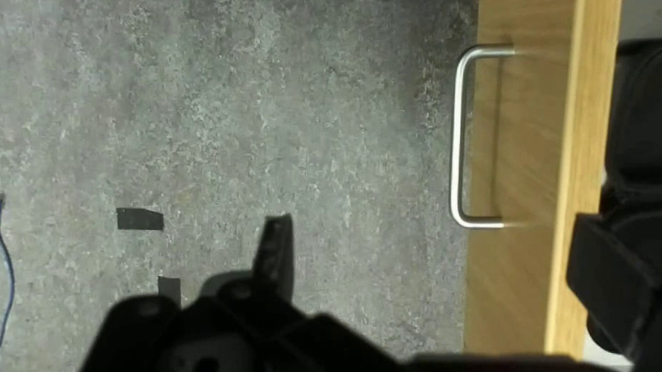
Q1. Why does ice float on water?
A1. Ice floats because it is less dense than liquid water.

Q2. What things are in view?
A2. A wooden drawer with a metal handle, black items inside it, a grey mottled floor, black strips, a thin cable and part of a black gripper.

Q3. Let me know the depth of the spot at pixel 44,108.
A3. 42.1 inches

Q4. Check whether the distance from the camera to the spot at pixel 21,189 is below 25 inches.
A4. no

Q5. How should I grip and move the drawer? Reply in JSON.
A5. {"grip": "close the fingers around the metal bar", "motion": "pull or push slowly and straight along the drawer's travel", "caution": "avoid hitting the wooden edge"}

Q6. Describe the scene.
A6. The camera looks down on a mottled grey floor, with a light wooden drawer front and its metal handle on the right. Dark items sit behind the drawer front, and black gripper parts show along the bottom. Two dark strips and a thin cable are on the left.

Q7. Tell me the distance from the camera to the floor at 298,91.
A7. 41.5 inches

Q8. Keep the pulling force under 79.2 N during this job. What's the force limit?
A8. Under 79.2 N

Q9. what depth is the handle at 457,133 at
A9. 12.2 inches

